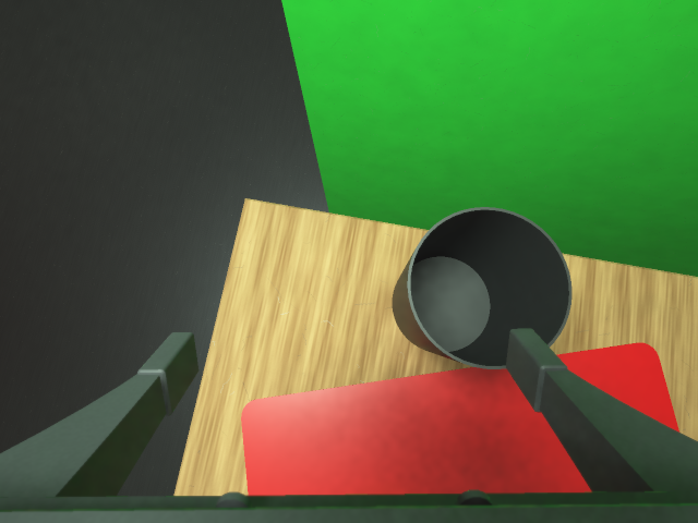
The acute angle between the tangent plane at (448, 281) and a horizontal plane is 0 degrees.
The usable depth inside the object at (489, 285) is 0.13 m.
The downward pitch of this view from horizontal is 80 degrees.
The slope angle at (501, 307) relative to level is 89 degrees.
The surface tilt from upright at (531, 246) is 1 degree.
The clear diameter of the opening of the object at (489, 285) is 0.09 m.
